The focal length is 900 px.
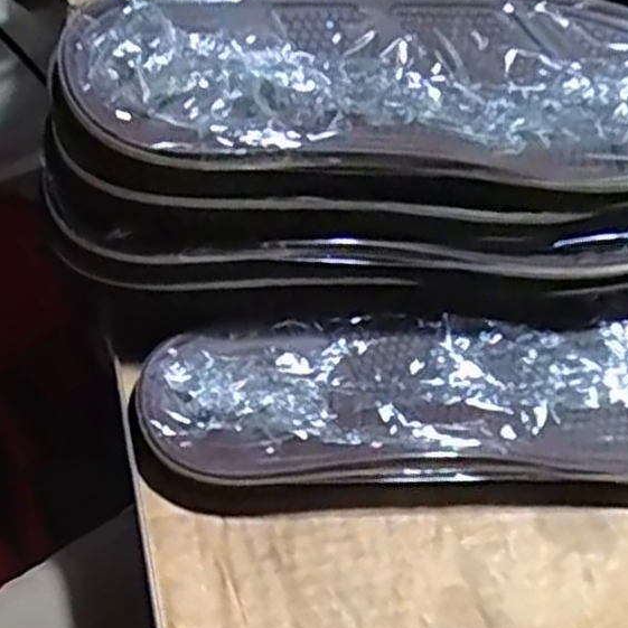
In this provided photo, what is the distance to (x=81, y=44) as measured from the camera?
0.31 m

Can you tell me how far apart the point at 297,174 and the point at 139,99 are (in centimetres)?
6.1

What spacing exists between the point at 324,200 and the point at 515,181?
0.234ft

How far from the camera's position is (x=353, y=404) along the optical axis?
35.3 centimetres

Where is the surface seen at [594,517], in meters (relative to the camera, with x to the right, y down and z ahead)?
(0.107, 0.079, 0.356)

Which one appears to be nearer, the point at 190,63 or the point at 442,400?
the point at 190,63

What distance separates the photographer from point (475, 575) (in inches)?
13.35

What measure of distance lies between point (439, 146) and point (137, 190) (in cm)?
11.1

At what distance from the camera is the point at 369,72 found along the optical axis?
1.128ft

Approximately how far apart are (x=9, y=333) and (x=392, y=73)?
2.248ft

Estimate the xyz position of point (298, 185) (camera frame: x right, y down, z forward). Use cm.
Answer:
(-0.6, -4.6, 32.4)

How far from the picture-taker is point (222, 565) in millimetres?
332

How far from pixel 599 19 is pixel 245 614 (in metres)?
0.28

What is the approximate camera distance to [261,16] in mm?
334

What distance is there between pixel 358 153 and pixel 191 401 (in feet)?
0.37

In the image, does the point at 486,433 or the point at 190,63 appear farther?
the point at 486,433

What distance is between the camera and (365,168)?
32.7cm

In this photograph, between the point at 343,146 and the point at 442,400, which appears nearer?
the point at 343,146

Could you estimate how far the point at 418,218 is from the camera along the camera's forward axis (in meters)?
0.35

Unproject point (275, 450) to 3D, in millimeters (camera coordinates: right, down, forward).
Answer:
(-15, 51, 336)

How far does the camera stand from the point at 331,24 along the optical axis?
0.35 metres
